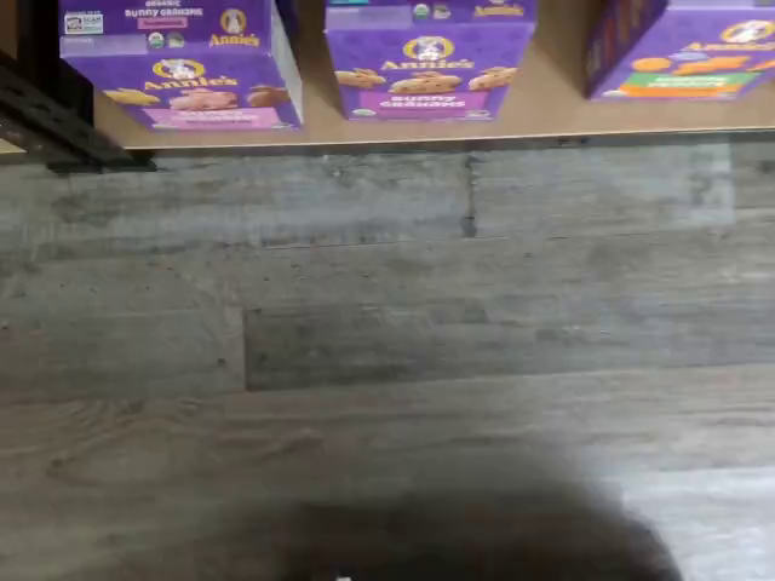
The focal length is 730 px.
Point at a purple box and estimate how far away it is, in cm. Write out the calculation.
Location: (434, 61)
Edge pixels: (333, 60), (520, 60)
Span in pixels = 520 − 333 = 187 px
Actual span ≈ 13.5 cm
Distance = focal length × actual span / span in pixels = 730 × 13.5 / 187 = 52.7 cm
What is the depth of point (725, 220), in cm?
74.3
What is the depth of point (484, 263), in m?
0.738
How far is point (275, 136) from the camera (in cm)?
67.4
